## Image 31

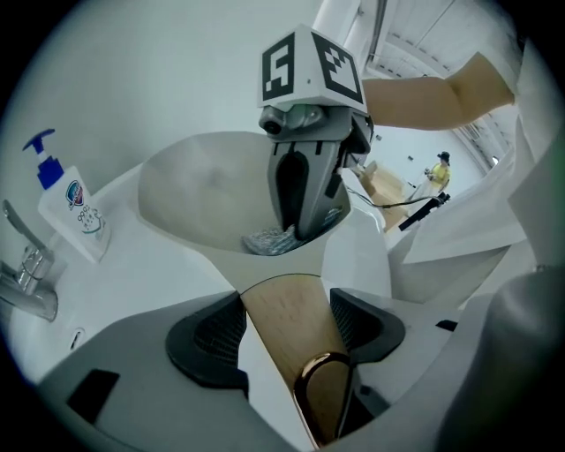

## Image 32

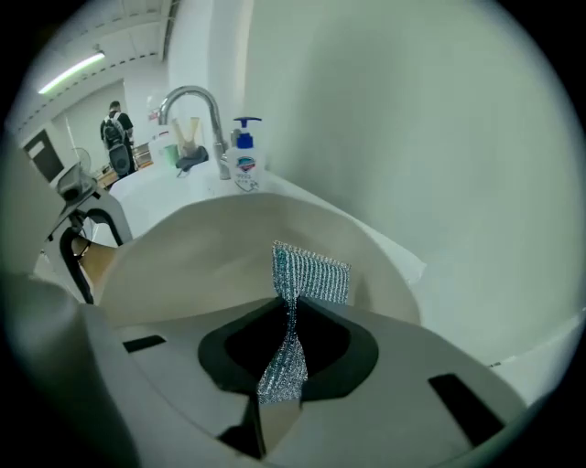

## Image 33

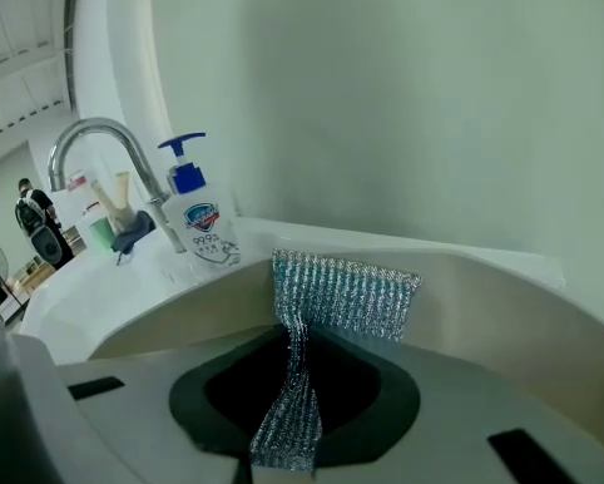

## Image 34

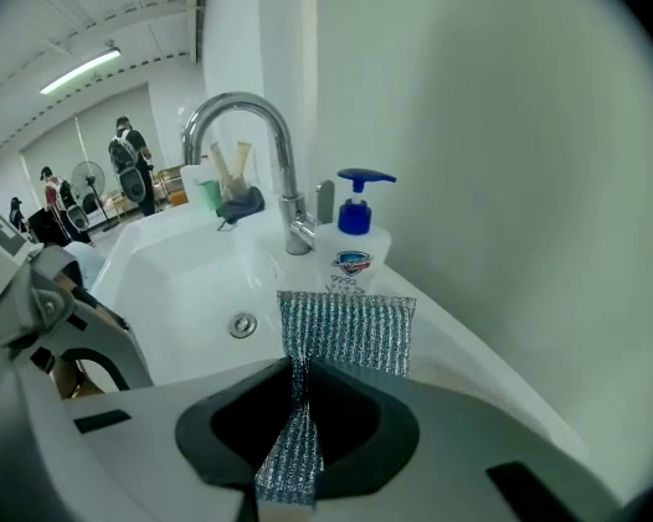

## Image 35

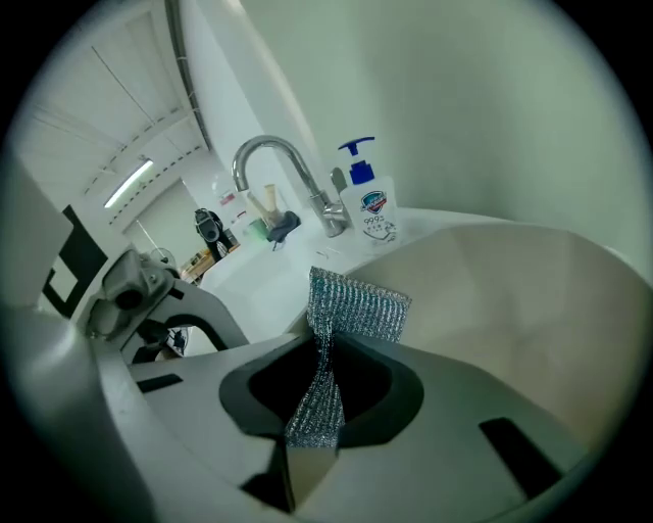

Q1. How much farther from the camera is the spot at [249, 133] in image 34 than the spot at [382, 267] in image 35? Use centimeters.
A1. 41.1cm.

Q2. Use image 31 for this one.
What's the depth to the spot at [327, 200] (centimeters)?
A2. 12.5cm.

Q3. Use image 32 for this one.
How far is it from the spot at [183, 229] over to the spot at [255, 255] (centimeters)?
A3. 10.6cm.

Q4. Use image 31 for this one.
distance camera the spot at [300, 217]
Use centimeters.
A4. 13.3cm.

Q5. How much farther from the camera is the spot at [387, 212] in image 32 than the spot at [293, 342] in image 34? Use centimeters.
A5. 16.6cm.

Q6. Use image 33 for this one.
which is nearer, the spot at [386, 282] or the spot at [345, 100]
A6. The spot at [386, 282].

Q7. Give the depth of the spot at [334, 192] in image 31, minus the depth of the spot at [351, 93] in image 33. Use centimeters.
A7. -9.3cm.

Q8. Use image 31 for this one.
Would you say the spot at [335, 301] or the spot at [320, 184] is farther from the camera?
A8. The spot at [320, 184].

